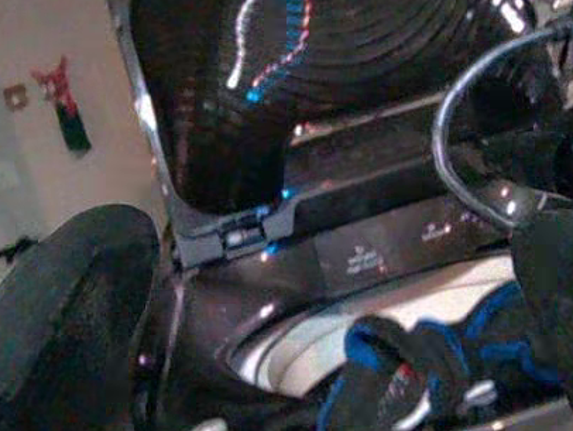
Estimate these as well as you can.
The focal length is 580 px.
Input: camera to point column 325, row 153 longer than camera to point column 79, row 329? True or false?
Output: true
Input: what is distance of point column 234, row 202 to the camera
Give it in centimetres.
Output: approximately 61.3 cm
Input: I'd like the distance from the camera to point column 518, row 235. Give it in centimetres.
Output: approximately 10.3 cm
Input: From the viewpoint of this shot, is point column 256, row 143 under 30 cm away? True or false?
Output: false
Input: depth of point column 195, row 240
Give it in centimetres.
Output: approximately 61.9 cm
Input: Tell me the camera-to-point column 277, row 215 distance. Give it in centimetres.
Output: approximately 62.3 cm
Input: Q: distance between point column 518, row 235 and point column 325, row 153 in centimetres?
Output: approximately 56.2 cm
